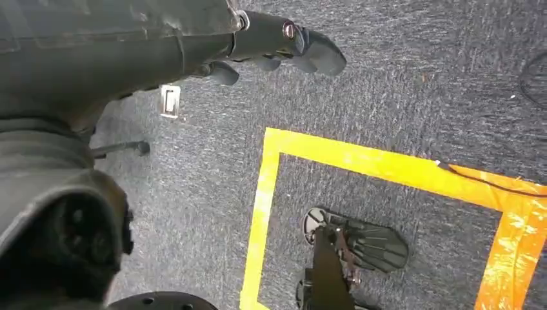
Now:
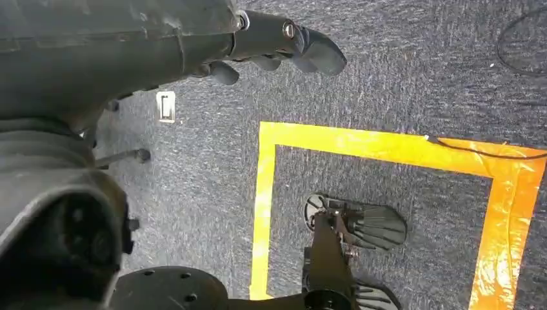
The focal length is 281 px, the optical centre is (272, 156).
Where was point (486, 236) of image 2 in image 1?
[490, 270]
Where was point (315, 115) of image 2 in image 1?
[324, 127]
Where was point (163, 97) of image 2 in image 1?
[168, 92]
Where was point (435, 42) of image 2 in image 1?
[455, 66]
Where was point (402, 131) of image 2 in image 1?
[413, 153]
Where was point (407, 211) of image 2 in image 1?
[410, 235]
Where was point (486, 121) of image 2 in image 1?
[500, 152]
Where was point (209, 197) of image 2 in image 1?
[206, 198]
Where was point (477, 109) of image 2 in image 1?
[492, 140]
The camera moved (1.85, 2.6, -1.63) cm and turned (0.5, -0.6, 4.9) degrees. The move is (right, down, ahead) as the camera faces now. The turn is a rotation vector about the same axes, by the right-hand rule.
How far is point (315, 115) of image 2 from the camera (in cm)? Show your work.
Same point in image 1: (324, 127)
Lens distortion: small
Without the rotation = (324, 127) rotated by (-0.5, 0.6, -4.9) degrees = (324, 125)
Disparity in y = 125 − 115 = 10 px
Pixels from centre = 125 − 156 = -31 px
Depth = (focal length × move down − pixels from centre × move ahead) ÷ disparity = (281 × 2.6 − (-31) × (-1.63)) ÷ 10 = (730.6 − 50.53) ÷ 10 = 680.07 ÷ 10 = 68.0 cm
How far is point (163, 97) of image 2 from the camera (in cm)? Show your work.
Same point in image 1: (168, 92)
Lens distortion: small
Without the rotation = (168, 92) rotated by (-0.5, 0.6, -4.9) degrees = (167, 104)
Disparity in y = 104 − 97 = 7 px, too small to triangulate
Depth ≈ 110.7 cm
